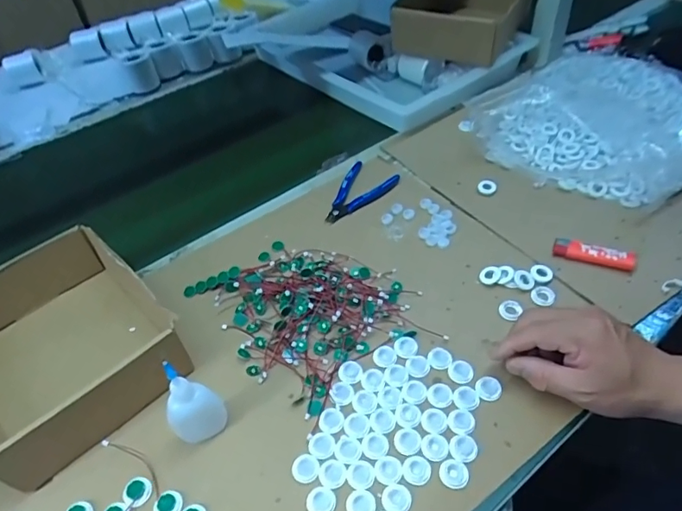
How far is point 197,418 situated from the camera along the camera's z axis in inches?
16.15

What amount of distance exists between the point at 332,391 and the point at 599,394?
22.7 cm

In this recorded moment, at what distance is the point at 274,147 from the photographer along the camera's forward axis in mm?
892

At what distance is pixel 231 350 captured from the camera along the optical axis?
1.671ft

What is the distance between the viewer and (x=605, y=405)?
40.2 centimetres

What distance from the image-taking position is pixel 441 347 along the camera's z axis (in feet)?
1.594

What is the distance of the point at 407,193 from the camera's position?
642 millimetres

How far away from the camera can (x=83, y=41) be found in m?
1.031

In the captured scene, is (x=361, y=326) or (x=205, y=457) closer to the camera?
(x=205, y=457)

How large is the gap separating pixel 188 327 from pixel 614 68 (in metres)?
0.702

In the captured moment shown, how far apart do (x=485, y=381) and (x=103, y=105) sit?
0.817m

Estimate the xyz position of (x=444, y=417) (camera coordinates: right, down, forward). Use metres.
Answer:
(0.092, 0.144, 0.435)

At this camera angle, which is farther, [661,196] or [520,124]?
[520,124]

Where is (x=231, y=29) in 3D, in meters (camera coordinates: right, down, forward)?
(-0.210, -0.433, 0.941)

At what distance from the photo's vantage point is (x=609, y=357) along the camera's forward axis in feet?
1.255

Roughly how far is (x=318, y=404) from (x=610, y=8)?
1.025 m

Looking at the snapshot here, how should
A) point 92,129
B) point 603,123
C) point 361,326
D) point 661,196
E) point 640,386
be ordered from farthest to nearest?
point 92,129 > point 603,123 > point 661,196 > point 361,326 > point 640,386

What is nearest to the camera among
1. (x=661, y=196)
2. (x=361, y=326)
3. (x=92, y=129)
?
(x=361, y=326)

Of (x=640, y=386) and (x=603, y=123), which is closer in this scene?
(x=640, y=386)

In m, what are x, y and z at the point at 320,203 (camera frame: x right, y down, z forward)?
(-0.026, -0.068, 0.634)

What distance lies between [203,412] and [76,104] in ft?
2.439

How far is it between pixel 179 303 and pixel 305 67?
0.481 meters

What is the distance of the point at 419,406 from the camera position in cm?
44.4
